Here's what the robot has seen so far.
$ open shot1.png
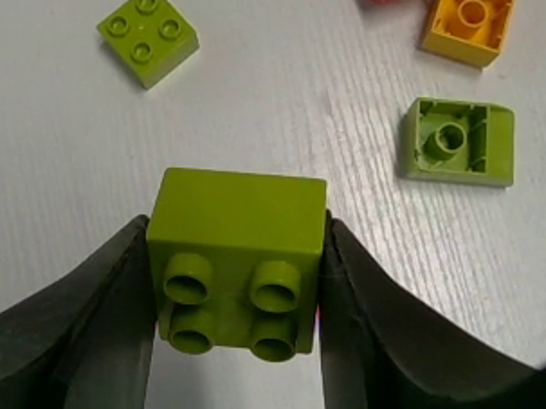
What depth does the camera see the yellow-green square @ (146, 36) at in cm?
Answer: 30.3
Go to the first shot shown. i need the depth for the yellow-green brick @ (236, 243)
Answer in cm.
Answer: 12.6
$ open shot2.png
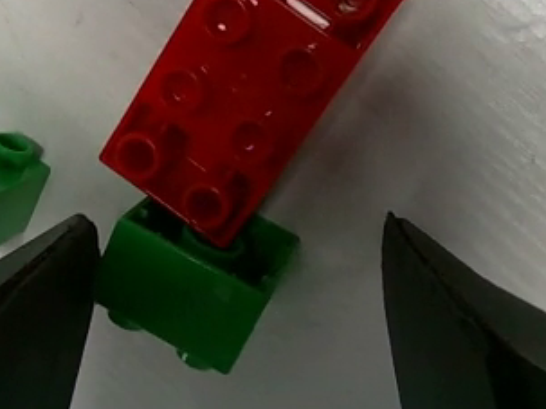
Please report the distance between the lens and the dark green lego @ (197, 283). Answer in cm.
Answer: 13.4
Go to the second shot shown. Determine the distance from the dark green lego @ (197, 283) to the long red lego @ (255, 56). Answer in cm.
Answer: 4.4
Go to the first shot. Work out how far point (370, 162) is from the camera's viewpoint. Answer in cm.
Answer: 31.6
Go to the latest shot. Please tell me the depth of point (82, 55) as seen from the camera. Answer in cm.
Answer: 15.6
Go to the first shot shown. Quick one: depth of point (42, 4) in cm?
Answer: 32.4
